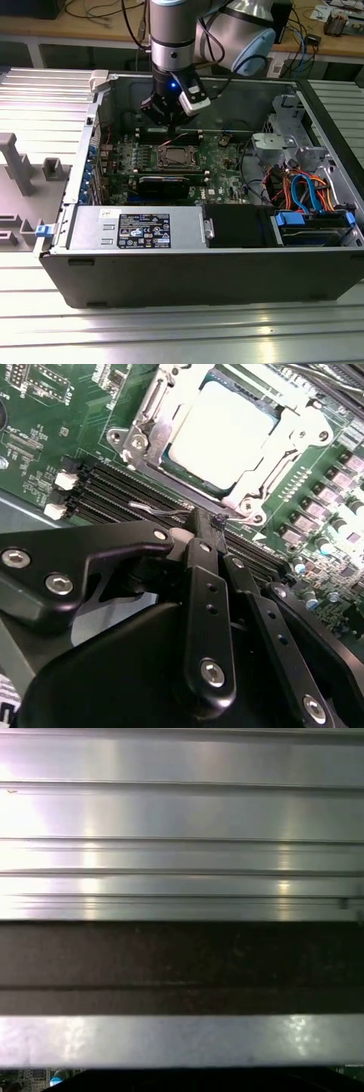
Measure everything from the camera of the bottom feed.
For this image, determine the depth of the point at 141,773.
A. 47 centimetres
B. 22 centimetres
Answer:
B. 22 centimetres
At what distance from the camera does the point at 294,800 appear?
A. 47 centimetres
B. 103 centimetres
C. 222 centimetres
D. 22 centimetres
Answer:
D. 22 centimetres
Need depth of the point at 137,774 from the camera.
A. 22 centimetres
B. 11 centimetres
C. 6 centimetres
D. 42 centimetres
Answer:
A. 22 centimetres
